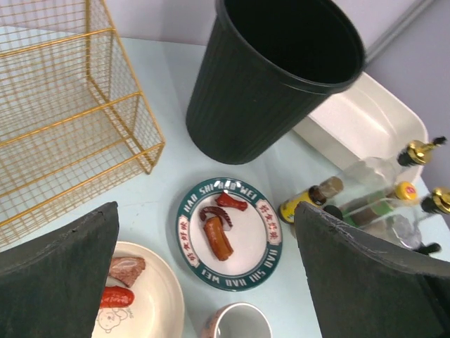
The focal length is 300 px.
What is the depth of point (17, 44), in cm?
57.8
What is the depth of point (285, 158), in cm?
67.2
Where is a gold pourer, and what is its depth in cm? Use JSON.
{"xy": [448, 200], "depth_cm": 37.5}
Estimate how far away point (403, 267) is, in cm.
6.9
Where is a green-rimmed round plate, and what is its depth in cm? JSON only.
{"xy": [238, 274], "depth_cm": 51.1}
